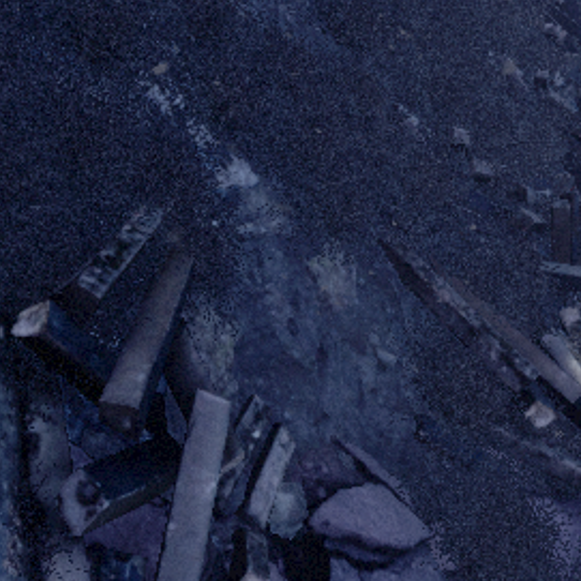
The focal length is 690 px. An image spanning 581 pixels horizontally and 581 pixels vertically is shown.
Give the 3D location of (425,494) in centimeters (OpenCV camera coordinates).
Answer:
(82, 128, 469)

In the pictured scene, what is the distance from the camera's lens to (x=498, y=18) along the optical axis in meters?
10.0

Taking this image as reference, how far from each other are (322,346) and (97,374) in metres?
2.00

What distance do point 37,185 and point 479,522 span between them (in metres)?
3.49

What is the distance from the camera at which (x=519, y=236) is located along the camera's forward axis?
705 cm

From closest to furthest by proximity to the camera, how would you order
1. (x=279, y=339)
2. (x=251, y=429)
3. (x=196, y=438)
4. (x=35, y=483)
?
(x=35, y=483) → (x=196, y=438) → (x=251, y=429) → (x=279, y=339)

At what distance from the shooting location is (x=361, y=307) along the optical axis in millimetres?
5267

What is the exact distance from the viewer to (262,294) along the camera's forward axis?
4.61 m

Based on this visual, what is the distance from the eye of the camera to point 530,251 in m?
7.03

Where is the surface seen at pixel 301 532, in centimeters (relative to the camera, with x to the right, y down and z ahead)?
(3, 134, 402)

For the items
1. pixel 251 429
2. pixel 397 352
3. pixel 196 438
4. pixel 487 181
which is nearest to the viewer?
pixel 196 438

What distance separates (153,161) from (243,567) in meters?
2.40

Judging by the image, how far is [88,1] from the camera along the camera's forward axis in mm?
4352

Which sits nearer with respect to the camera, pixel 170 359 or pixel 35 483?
pixel 35 483

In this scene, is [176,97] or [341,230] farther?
[341,230]

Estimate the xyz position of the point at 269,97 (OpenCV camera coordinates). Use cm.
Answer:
(-19, -150, 521)

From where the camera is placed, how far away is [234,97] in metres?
5.08

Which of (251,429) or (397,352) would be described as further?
(397,352)

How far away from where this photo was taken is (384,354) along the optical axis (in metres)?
5.23

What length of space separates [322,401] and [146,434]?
1.34 meters

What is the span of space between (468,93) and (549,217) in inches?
63.0

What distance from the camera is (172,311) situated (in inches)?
139

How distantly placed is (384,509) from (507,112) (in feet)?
17.8
